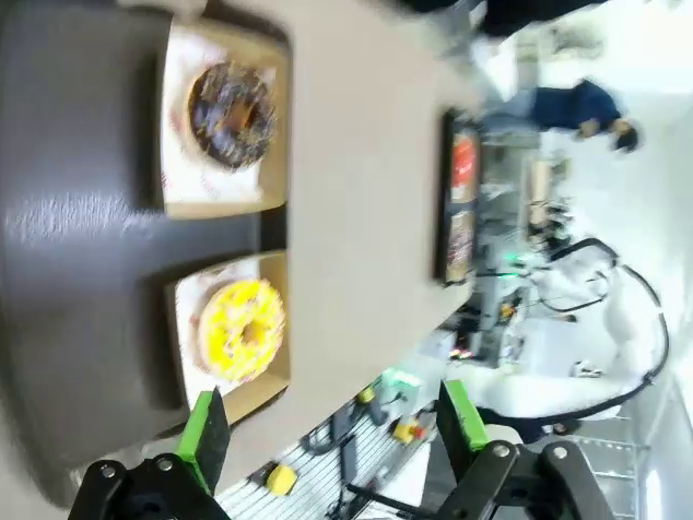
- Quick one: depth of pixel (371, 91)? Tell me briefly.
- Depth: 21.0 inches.
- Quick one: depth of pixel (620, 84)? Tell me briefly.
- Depth: 122.6 inches.
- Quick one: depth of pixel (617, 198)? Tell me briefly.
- Depth: 145.7 inches.
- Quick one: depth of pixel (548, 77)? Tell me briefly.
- Depth: 139.5 inches.
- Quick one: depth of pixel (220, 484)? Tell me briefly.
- Depth: 14.6 inches.
